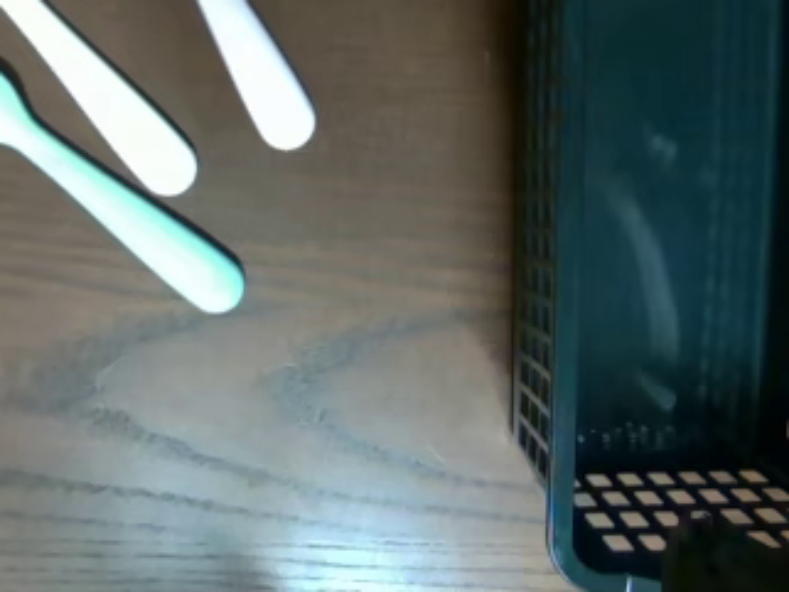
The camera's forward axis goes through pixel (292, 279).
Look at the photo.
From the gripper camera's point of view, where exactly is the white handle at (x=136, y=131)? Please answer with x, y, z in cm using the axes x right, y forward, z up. (-6.0, 30.3, 5.6)
